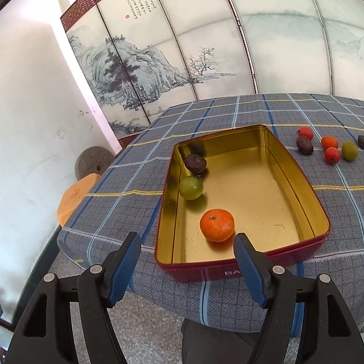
Query: I'd like the distance from the camera to the green fruit seen at <190, 188>. I need it in cm.
Result: Approximately 24.5cm.
Query: Give me the depth of the orange mandarin seen at <216, 225>. I need it in cm.
Result: 18.2cm.
Query: Say which is more distant from the camera: the dark wrinkled fruit seen at <195, 163> or the orange stool seen at <74, 201>.
Result: That's the orange stool.
Query: need distance the green fruit seen at <190, 188> to the orange stool seen at <74, 201>
I need it in cm.
Result: About 76.1cm, straight-line.
Query: Can you estimate how far the painted folding screen seen at <213, 55> is from the dark wrinkled fruit seen at <195, 163>, in cm?
Result: Roughly 95.7cm.
Query: the stone disc seen at <93, 166> further from lens than the spot at <264, 116>
Result: Yep.
Query: For this image, determine the depth of the spot at <326, 171>. I need it in cm.
Result: Somewhere near 21.1cm.
